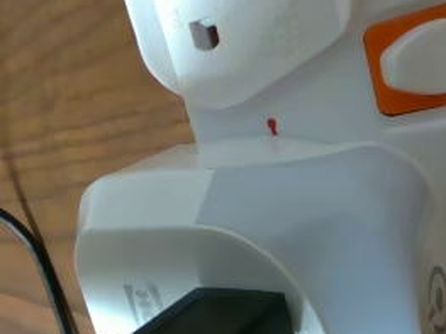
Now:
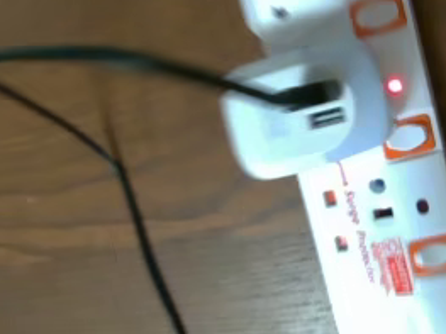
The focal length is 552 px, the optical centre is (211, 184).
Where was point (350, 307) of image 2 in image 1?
out of view
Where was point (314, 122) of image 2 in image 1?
out of view
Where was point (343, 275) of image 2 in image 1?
out of view
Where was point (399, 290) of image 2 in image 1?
out of view
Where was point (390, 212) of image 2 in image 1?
out of view
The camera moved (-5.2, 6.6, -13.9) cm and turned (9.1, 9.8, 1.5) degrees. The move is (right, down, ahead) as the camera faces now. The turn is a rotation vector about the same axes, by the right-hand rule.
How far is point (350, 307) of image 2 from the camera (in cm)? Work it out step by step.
In image 1: out of view, so can't triangulate
Estimated depth ≈ 26.6 cm
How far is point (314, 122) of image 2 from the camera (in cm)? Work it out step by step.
In image 1: out of view, so can't triangulate
Estimated depth ≈ 22.2 cm
